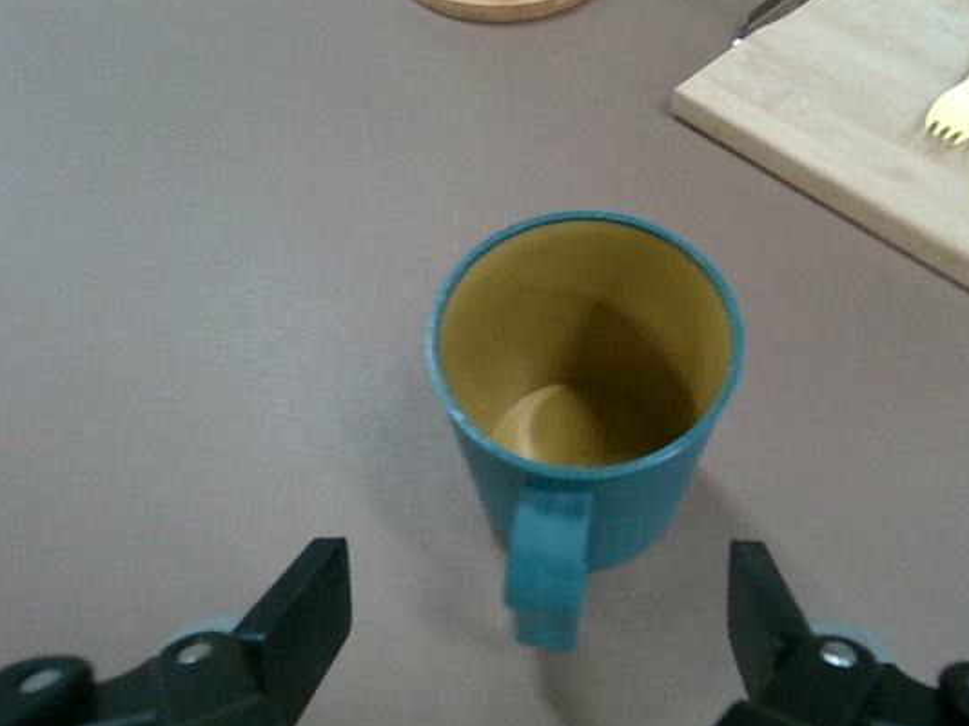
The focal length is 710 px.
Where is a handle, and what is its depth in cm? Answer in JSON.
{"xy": [547, 576], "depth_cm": 16.3}
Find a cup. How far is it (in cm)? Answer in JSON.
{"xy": [583, 347], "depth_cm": 26.3}
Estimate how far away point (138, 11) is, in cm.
43.2
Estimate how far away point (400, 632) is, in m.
0.230
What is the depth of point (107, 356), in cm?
28.8
